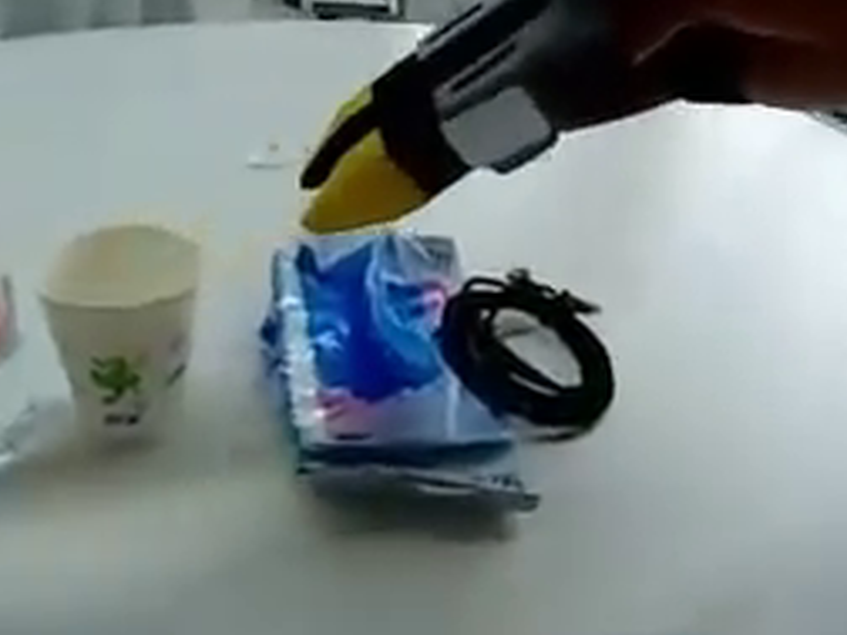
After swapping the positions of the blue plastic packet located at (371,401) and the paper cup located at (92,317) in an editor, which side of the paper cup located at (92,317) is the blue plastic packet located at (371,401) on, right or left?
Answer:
Left.
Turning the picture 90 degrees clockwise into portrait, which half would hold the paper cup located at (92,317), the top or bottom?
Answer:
Top.
